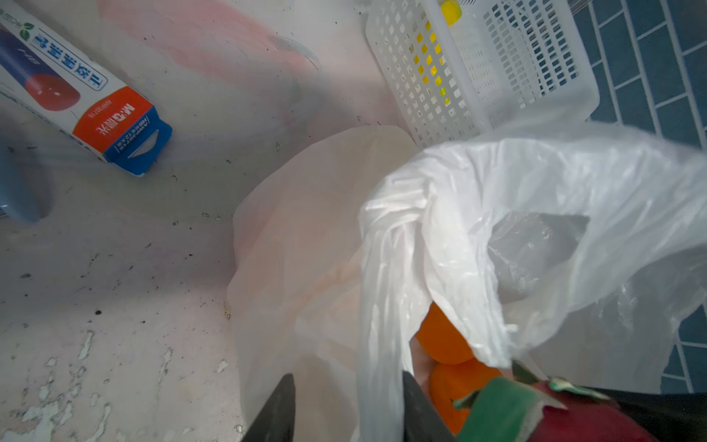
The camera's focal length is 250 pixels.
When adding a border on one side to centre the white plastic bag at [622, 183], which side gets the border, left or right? right
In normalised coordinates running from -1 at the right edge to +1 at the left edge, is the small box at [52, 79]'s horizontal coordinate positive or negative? positive
